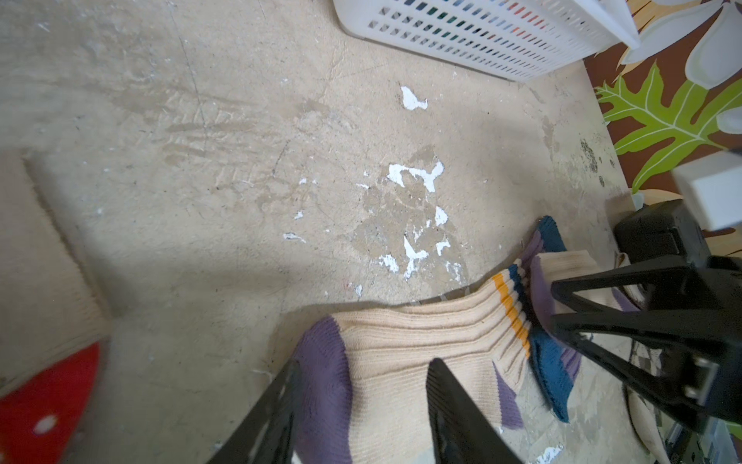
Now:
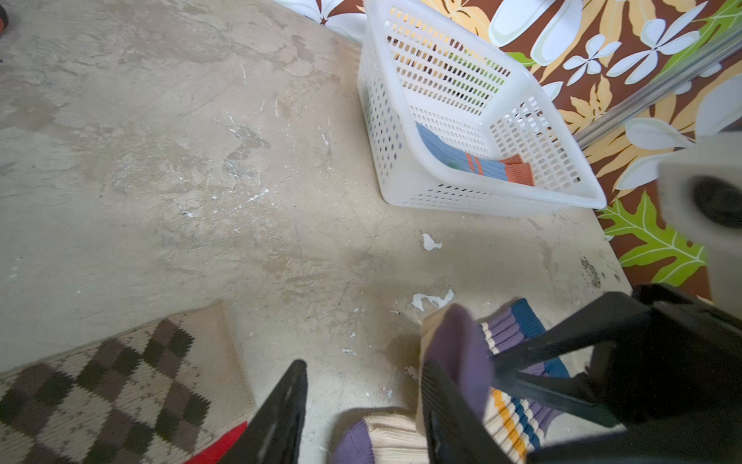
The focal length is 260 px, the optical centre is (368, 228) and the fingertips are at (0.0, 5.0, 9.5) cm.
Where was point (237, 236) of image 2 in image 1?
[44, 36]
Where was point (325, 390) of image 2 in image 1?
[256, 292]
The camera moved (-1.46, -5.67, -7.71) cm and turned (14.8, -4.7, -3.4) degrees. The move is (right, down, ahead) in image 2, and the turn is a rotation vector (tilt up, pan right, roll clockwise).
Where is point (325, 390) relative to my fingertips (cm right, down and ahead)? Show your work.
Match in image 1: (256, 292)
Lens distortion: small
With the camera's turn undone = (256, 292) rotated by (-14.8, 4.7, 3.4) degrees = (265, 359)
Disparity in x = 265 - 325 = -60 px
Pixels from centre = 265 - 368 = -103 px
Depth = (focal length · move right - pixels from centre · move ahead) / disparity = (260 · (-1.46) - (-103) · (-7.71)) / (-60) = (-379.6 - 794.13) / (-60) = -1173.73 / (-60) = 19.6 cm
Right of the camera ≈ -3.2 cm
Down from the camera ≈ 11.5 cm
From the fingertips = (right, down, depth) - fingertips = (-3.2, 11.5, 19.6) - (0.0, 5.0, 9.5) = (-3.2, 6.5, 10.1) cm
Would closing now pinch that exact spot? no
